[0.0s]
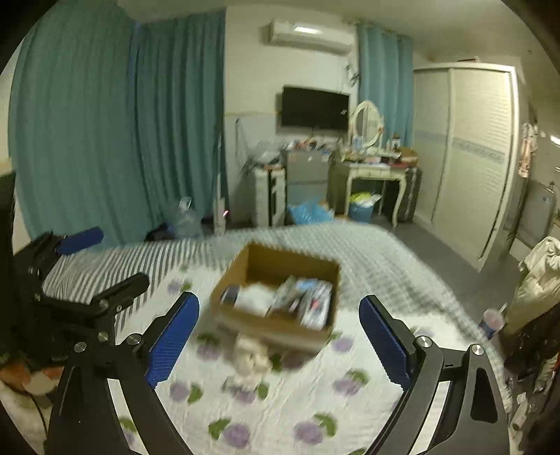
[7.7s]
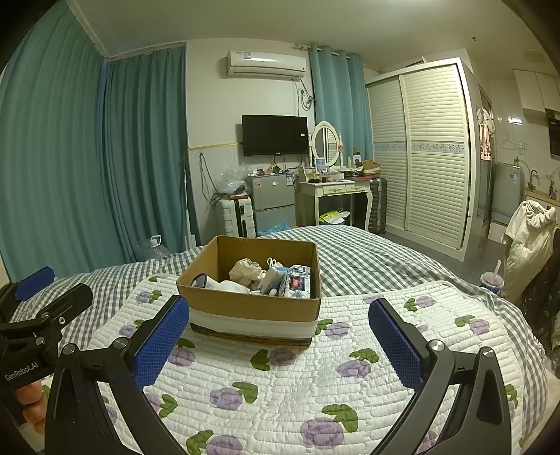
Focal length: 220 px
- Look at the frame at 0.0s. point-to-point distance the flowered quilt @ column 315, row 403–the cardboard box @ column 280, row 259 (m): 0.31
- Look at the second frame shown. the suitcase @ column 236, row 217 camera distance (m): 1.79
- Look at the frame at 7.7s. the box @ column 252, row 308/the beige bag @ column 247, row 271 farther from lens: beige bag
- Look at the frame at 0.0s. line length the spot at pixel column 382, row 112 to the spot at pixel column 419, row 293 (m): 2.24
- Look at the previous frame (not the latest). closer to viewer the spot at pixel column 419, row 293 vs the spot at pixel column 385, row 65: spot at pixel column 419, row 293
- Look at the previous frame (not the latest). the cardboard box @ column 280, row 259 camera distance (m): 0.48
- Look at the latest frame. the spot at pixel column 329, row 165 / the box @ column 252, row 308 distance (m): 2.26
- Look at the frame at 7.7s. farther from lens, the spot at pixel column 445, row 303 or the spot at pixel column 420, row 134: spot at pixel column 420, row 134
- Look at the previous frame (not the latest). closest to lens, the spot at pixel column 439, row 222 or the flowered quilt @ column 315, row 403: flowered quilt @ column 315, row 403
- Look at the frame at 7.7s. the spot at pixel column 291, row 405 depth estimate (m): 0.20
